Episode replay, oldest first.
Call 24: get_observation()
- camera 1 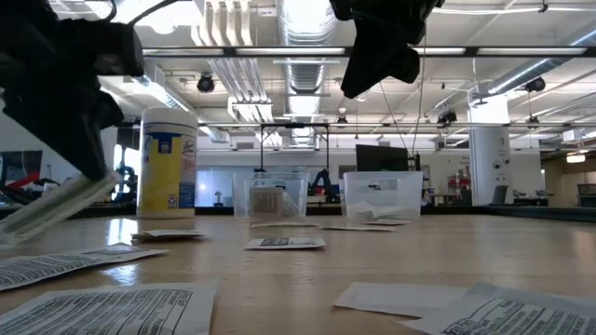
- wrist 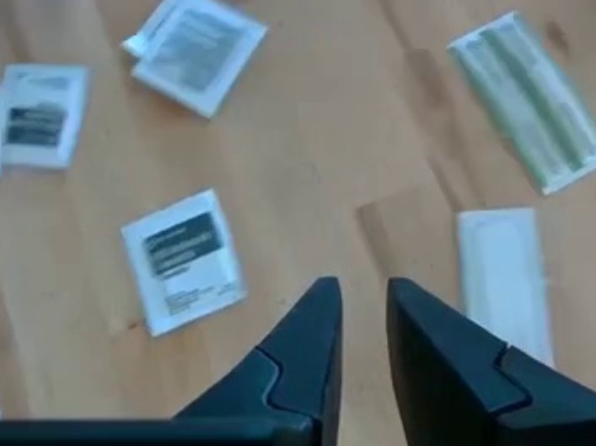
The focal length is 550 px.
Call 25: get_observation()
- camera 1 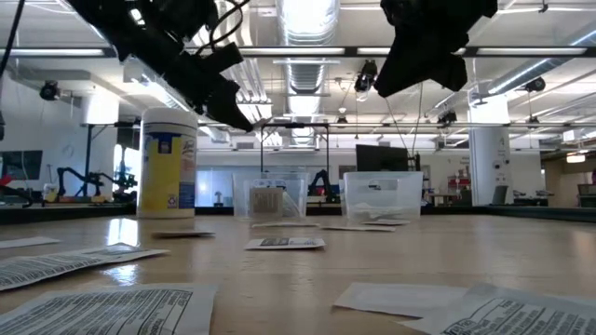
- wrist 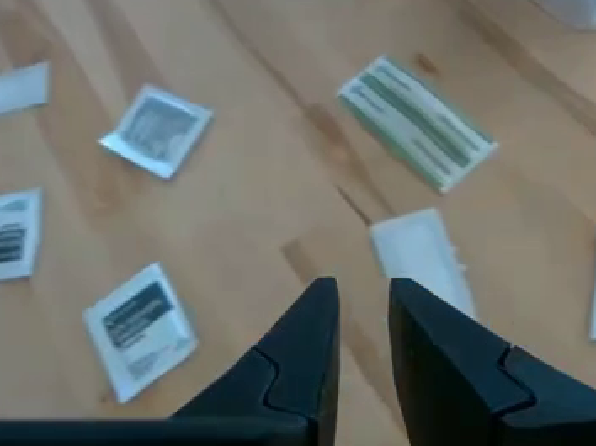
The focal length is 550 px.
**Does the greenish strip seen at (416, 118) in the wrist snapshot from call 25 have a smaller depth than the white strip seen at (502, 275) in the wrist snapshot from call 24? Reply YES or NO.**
NO

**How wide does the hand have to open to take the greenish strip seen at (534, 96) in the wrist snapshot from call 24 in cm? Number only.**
4.2

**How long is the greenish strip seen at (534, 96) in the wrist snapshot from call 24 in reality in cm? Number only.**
8.8

